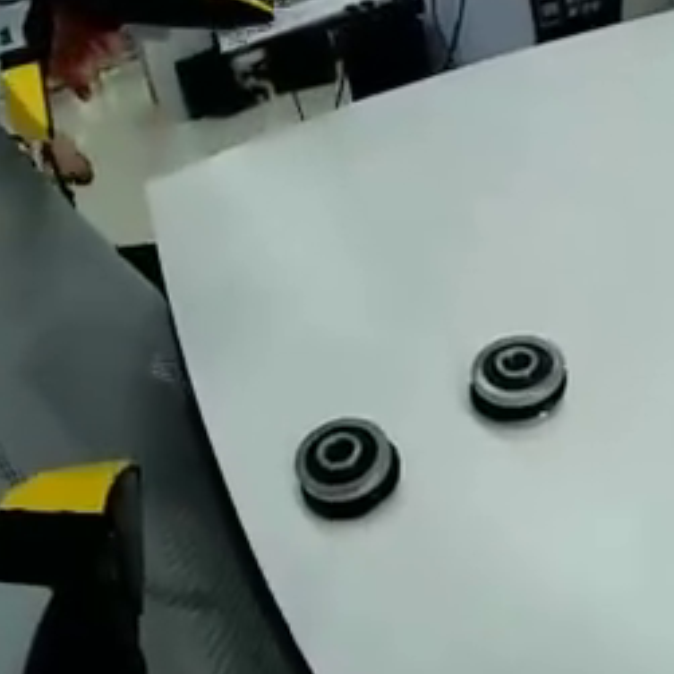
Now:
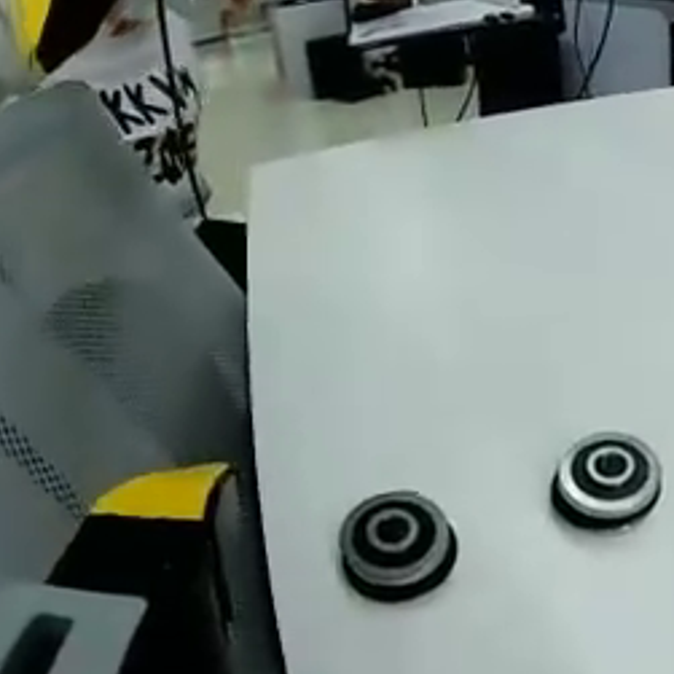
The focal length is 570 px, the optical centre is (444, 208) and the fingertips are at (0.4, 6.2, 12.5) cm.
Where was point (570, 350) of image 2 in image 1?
[467, 278]
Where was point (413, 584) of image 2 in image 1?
[366, 495]
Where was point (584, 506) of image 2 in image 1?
[500, 399]
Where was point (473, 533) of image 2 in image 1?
[410, 441]
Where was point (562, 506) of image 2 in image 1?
[481, 404]
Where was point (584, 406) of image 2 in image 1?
[486, 322]
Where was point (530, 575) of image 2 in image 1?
[466, 472]
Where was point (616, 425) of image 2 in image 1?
[519, 330]
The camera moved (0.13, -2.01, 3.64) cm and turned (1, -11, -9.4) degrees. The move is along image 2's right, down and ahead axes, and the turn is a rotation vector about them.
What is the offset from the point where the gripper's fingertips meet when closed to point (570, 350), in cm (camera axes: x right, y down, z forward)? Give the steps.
Same point in image 1: (467, 278)
Lens distortion: too large to triangulate
Depth by eye ≈ 29.9 cm
Right of the camera ≈ 6.8 cm
Down from the camera ≈ 7.7 cm
From the fingertips = (right, down, depth) - fingertips = (6.8, 7.7, 29.9) - (0.4, 6.2, 12.5) = (6.4, 1.5, 17.4) cm
Between the fingers? no
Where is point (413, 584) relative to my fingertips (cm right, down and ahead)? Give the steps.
Same point in image 1: (366, 495)
Lens distortion: too large to triangulate
Depth by eye ≈ 17.0 cm
Right of the camera ≈ -1.1 cm
Down from the camera ≈ 13.3 cm
From the fingertips = (right, down, depth) - fingertips = (-1.1, 13.3, 17.0) - (0.4, 6.2, 12.5) = (-1.5, 7.1, 4.5) cm
Between the fingers? no
